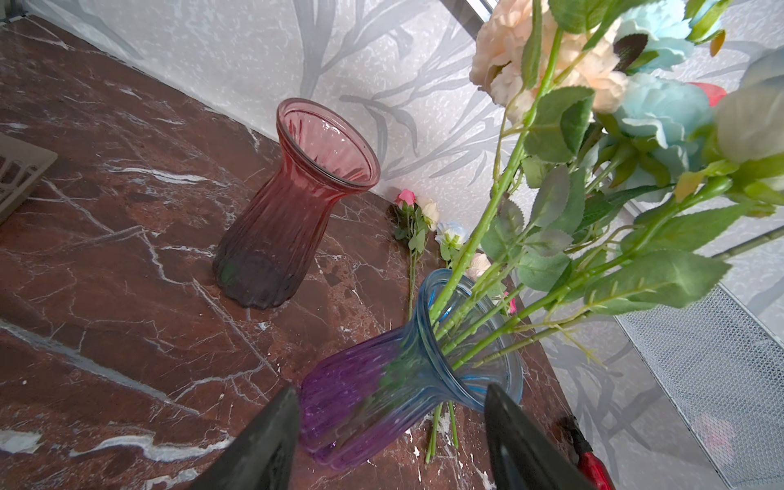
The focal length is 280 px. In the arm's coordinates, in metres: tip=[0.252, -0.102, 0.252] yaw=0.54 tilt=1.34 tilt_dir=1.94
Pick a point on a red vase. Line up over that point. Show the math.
Red vase: at (268, 246)
Spot straight below the gripper: below the image
Error right in the image ≈ -0.043 m
Error up in the image ≈ 0.168 m
Image right, in the arm's axes = (cos(yaw), sin(yaw)) = (cos(0.54), sin(0.54)) = (0.858, 0.514)
Image up, in the arm's axes = (-sin(yaw), cos(yaw)) = (-0.514, 0.858)
Move = error right * image right + error up * image up = -0.043 * (0.858, 0.514) + 0.168 * (-0.514, 0.858) = (-0.123, 0.122) m
Target = tip + move = (0.252, -0.102) + (-0.123, 0.122) = (0.129, 0.020) m
Length of the move = sqrt((-0.123)^2 + 0.122^2) = 0.173 m
Lined up already (within 0.02 m)? 0.173 >= 0.02, so no
